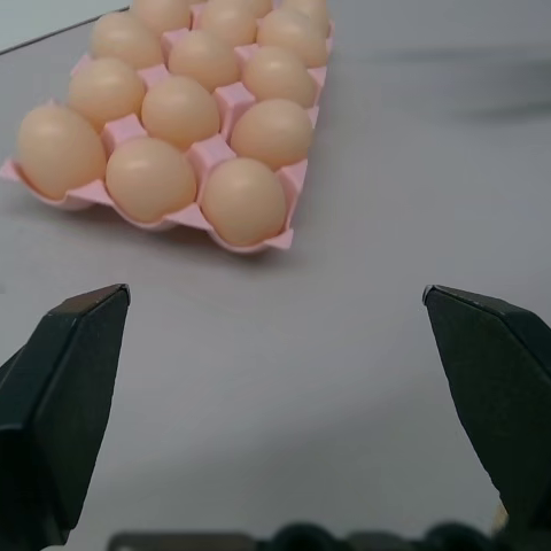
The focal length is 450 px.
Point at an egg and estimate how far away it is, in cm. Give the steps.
Position in the image: (62, 157)
Edges: (38, 108), (76, 187)
Apparent size = sqrt((76 - 38)**2 + (187 - 108)**2) = 88 px
Real size ~ 3.8 cm
Distance = focal length * real size / apparent size = 450 * 3.8 / 88 = 19.4 cm
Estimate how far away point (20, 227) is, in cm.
21.7
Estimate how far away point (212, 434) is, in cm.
16.7
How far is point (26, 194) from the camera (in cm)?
23.0
